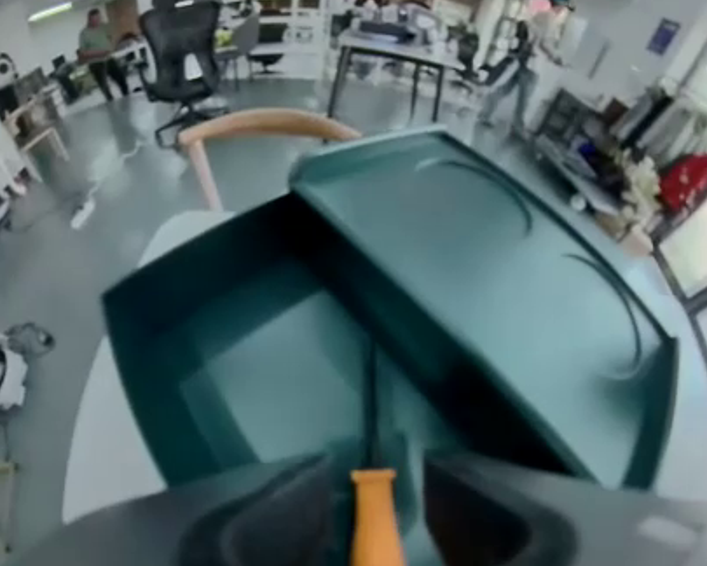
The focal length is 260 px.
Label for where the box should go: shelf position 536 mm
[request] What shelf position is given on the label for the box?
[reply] 536 mm
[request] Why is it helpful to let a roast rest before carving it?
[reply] Resting helps the meat keep its juices when it is cut.
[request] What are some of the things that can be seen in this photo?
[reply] An open box, an orange-handled tool, tables, chairs and a couple of people in a workspace.
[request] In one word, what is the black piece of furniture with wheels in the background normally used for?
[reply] Sitting
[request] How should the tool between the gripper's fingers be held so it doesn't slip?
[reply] Firmly, by its handle
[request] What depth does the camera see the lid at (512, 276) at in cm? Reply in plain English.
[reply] I'd estimate 12.1 cm.
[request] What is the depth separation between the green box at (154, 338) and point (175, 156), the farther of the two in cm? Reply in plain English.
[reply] 152.8 cm, approximately.
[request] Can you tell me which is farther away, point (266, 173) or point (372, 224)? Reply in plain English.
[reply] Point (266, 173) is further away.
